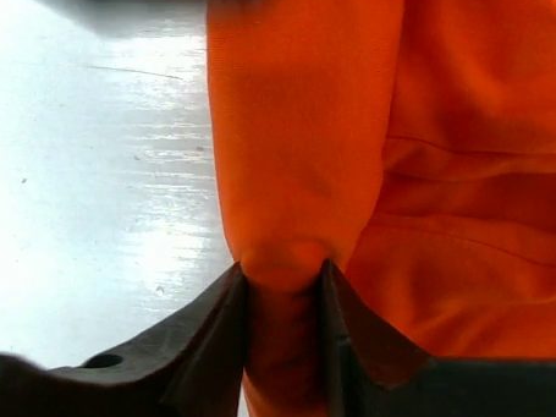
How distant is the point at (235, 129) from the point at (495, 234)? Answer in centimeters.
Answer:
8.1 centimeters
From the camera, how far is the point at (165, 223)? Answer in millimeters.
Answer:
164 millimeters
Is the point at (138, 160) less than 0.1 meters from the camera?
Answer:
No
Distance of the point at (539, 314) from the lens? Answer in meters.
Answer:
0.141 meters
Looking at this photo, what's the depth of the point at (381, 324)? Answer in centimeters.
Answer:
9.5 centimeters
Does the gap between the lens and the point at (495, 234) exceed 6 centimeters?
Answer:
Yes
